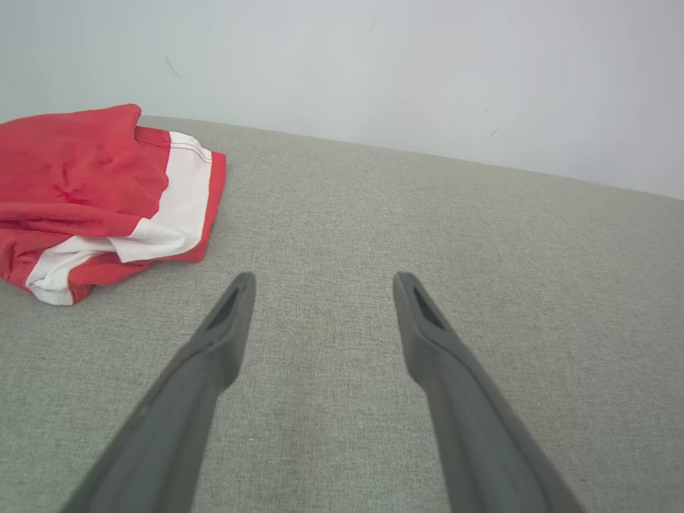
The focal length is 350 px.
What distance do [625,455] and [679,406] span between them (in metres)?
0.07

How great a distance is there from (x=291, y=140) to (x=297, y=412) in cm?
32.7

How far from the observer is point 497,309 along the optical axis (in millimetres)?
262

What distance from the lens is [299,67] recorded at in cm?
53.3

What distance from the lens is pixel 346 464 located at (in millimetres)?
179

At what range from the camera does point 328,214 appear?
30.2 centimetres

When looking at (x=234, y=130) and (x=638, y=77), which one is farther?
(x=638, y=77)

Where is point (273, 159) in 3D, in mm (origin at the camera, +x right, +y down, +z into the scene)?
(-74, -104, 362)

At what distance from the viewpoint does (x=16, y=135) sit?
0.20 m

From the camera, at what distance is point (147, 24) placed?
47.6 cm

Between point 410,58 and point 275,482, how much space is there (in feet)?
1.89

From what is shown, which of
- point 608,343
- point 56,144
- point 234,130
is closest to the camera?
point 56,144

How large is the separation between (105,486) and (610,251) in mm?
426

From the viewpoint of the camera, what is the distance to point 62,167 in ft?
0.68

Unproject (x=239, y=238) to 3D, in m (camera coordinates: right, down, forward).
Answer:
(-0.079, -0.014, 0.261)

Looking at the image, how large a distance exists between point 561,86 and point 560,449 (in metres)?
0.59

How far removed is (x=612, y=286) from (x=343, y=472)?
0.922 ft

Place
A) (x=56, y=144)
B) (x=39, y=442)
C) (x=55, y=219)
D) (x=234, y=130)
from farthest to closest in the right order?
(x=234, y=130)
(x=56, y=144)
(x=55, y=219)
(x=39, y=442)

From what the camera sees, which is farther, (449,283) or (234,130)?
(234,130)

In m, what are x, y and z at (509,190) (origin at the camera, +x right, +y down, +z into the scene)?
(0.194, -0.078, 0.413)

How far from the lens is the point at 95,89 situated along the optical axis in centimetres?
52.7

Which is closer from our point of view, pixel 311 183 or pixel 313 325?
pixel 313 325

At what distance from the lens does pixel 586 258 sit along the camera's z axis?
33.0 centimetres
